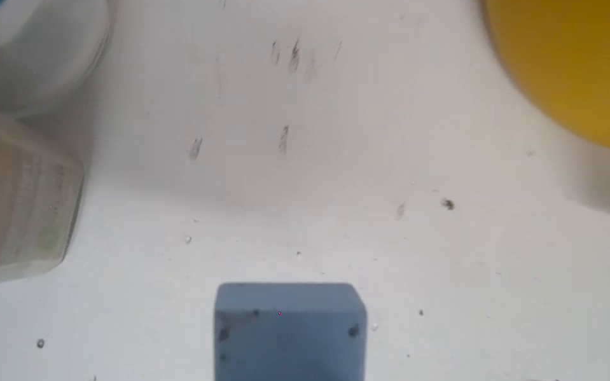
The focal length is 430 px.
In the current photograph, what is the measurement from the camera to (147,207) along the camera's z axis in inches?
7.26

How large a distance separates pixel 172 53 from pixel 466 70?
0.140 metres

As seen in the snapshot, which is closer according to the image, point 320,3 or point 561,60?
point 561,60

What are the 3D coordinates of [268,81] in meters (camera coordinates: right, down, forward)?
(-0.018, -0.047, 0.199)

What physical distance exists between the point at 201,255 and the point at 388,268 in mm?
86

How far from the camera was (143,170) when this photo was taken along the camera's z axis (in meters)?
0.186

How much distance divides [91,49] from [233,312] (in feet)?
0.457

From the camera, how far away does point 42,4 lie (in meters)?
0.127

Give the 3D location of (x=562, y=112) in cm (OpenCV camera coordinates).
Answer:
(11.7, -3.3, 20.4)

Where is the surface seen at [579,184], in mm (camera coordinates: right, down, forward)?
(136, -2, 222)

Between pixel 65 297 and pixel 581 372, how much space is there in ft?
0.797

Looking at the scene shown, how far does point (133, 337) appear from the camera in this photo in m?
0.178

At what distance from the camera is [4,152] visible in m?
0.115

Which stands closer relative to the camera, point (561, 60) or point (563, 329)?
point (561, 60)

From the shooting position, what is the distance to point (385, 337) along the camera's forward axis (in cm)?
19.7

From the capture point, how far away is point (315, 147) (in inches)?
7.88

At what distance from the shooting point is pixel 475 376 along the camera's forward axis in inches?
7.99

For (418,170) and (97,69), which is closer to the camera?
(97,69)

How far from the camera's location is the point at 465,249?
20.8cm

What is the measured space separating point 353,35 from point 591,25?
0.093 m

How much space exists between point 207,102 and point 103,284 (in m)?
0.087
